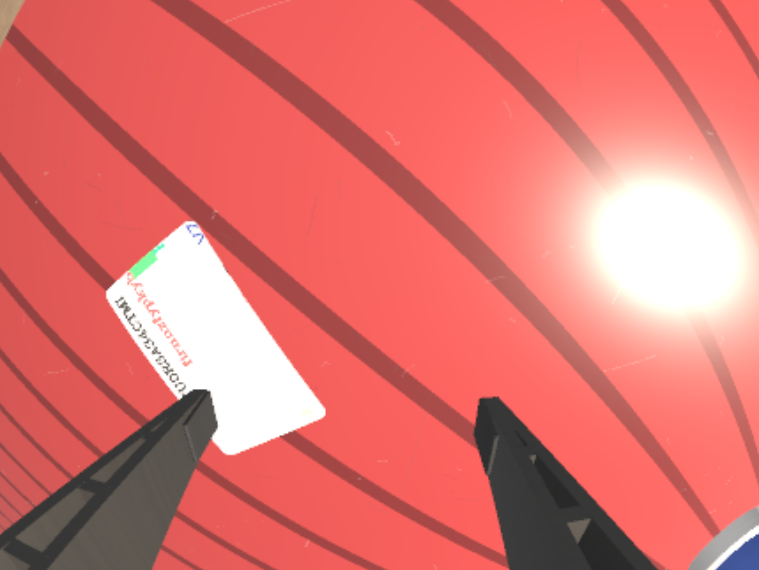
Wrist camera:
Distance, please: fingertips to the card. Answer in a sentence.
The gap between the jaw tips and the card is about 65 mm.
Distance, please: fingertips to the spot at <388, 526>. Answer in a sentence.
The gap between the jaw tips and the spot at <388, 526> is about 105 mm.
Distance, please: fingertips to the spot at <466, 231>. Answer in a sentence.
The gap between the jaw tips and the spot at <466, 231> is about 66 mm.
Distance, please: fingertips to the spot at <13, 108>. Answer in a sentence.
The gap between the jaw tips and the spot at <13, 108> is about 187 mm.
